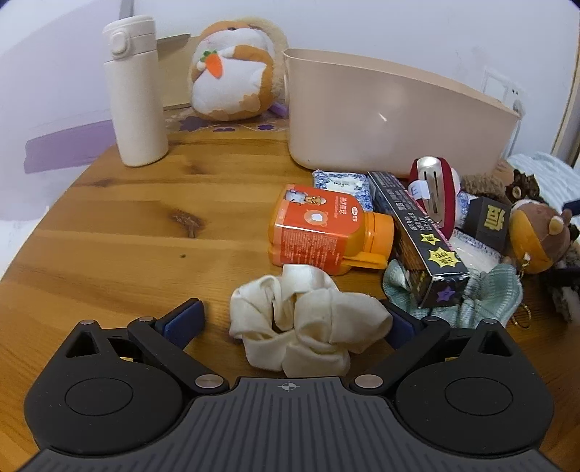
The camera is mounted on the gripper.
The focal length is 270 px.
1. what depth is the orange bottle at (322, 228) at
That's 15.9 centimetres.
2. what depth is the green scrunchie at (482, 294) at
That's 13.1 centimetres.
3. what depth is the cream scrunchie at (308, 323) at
That's 10.6 centimetres.
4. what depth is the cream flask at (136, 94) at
That's 22.7 centimetres.
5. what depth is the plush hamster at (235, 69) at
That's 31.5 centimetres.
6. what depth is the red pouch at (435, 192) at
That's 20.4 centimetres.
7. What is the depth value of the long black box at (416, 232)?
14.7 centimetres.
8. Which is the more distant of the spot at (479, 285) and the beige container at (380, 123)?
Looks like the beige container at (380, 123).
